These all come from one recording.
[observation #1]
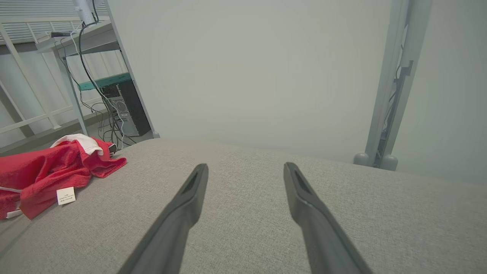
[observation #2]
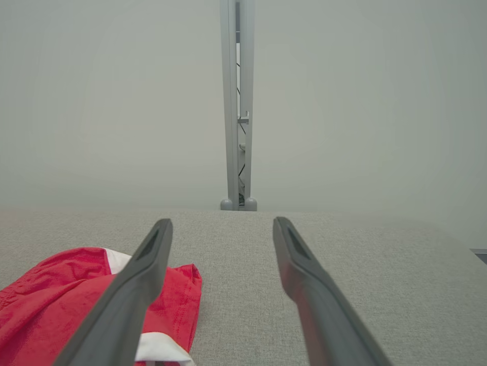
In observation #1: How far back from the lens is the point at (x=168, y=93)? 819 millimetres
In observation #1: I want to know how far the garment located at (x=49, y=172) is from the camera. 340 millimetres
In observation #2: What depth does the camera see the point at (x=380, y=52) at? 620 millimetres
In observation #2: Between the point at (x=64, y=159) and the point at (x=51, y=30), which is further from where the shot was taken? the point at (x=64, y=159)
